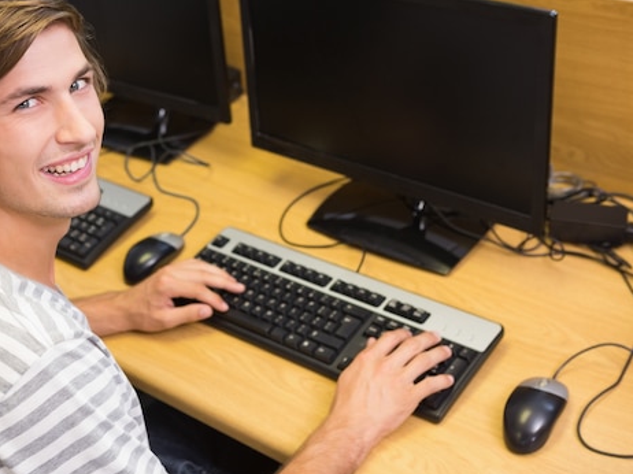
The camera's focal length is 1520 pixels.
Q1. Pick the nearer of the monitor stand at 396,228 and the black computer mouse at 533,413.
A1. The black computer mouse.

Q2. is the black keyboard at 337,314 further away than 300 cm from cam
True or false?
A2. False.

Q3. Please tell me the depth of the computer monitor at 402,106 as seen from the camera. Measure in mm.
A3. ~2085 mm.

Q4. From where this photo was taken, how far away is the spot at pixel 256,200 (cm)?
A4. ~233.0 cm.

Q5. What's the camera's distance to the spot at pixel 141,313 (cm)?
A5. ~208.7 cm.

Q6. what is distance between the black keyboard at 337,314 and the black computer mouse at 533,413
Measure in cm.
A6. ~31.1 cm.

